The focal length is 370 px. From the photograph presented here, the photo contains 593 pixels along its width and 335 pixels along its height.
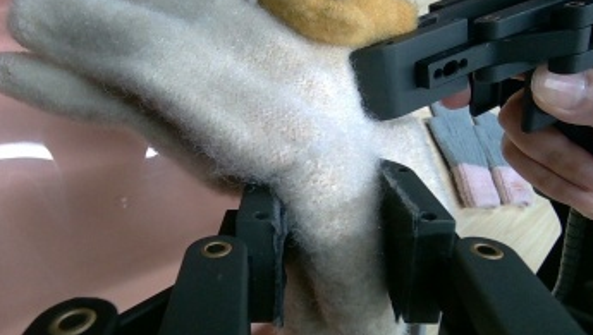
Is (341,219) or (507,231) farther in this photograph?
(507,231)

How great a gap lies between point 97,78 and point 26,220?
0.429ft

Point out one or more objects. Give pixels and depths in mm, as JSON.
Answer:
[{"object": "glove", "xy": [275, 133], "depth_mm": 86}]

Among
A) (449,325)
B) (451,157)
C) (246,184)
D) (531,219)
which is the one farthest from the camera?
(531,219)

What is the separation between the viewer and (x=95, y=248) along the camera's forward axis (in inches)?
7.59

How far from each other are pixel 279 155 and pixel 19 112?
6.97 inches

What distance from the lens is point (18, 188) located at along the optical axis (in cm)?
18.1

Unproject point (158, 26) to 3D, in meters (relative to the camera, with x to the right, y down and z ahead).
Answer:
(-0.036, -0.036, 0.096)

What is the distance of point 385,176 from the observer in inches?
3.61

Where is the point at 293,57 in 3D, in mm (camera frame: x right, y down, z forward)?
(-1, -33, 113)

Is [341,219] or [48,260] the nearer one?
[341,219]

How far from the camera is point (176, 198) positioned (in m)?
0.228

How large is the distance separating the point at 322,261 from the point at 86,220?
0.159m

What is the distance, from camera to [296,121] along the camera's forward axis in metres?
0.089

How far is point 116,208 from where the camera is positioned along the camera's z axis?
20.5 centimetres

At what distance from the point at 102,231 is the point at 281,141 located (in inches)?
6.11

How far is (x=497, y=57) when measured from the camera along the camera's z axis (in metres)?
0.117

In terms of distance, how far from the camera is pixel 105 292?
189 mm
